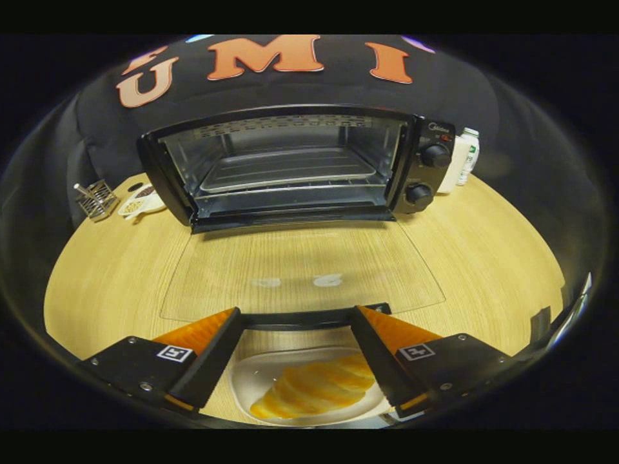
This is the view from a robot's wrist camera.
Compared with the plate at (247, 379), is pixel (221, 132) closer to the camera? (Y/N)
N
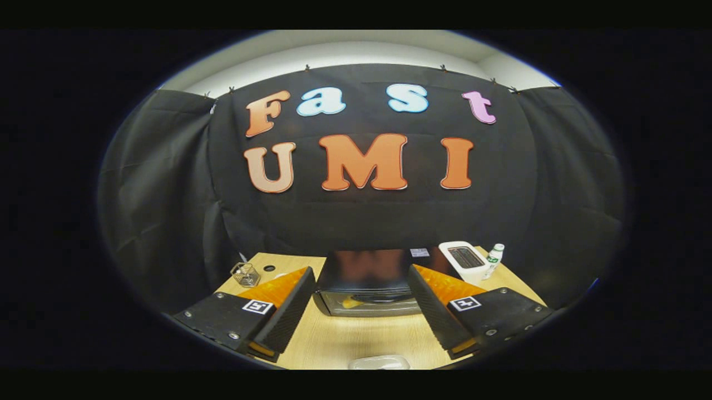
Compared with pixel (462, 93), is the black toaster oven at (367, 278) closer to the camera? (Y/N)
Y
